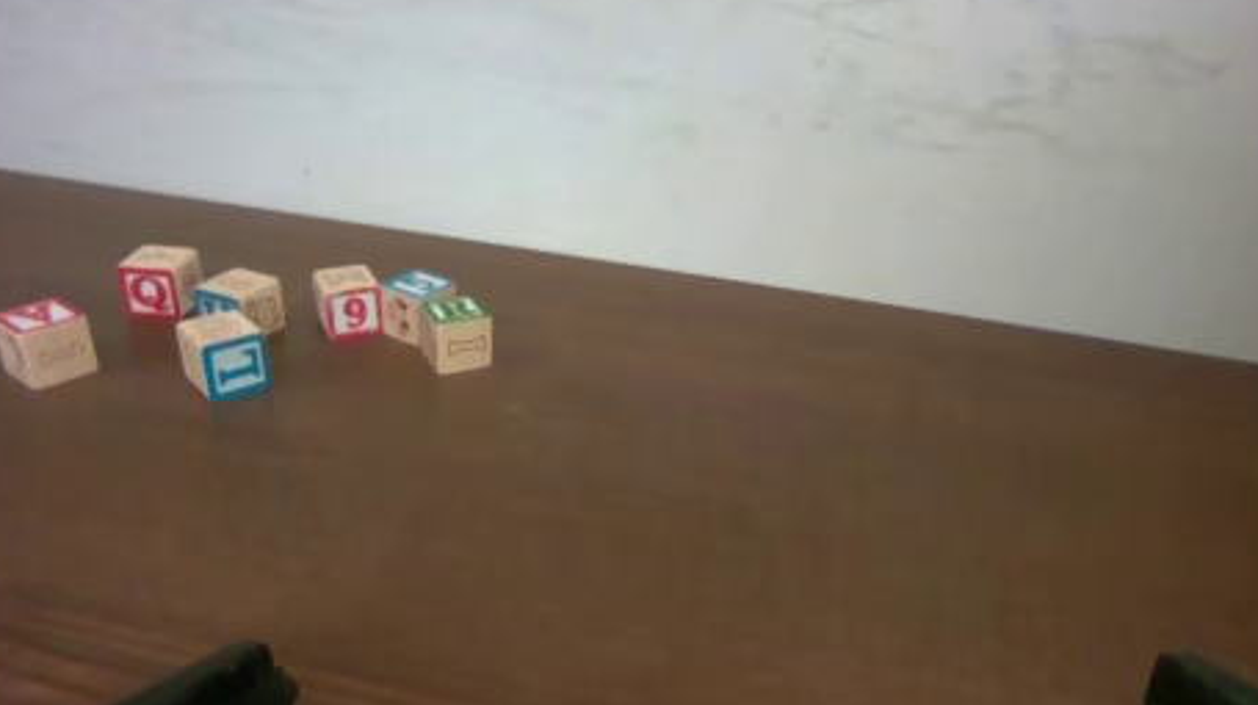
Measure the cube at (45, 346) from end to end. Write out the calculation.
Real size ≈ 3.8 cm
Edges: (33, 305), (56, 382)
Size in the image = sqrt((56 - 33)^2 + (382 - 305)^2) = 80 px
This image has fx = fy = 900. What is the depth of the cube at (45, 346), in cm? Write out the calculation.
Depth = focal length * real size / size in the image = 900 * 3.8 / 80 = 42.8 cm
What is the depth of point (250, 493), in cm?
37.9
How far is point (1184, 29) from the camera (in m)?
0.528
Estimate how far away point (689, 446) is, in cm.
45.1
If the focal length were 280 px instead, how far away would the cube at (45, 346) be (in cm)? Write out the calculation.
Depth = focal length * real size / size in the image = 280 * 3.8 / 80 = 13.3 cm
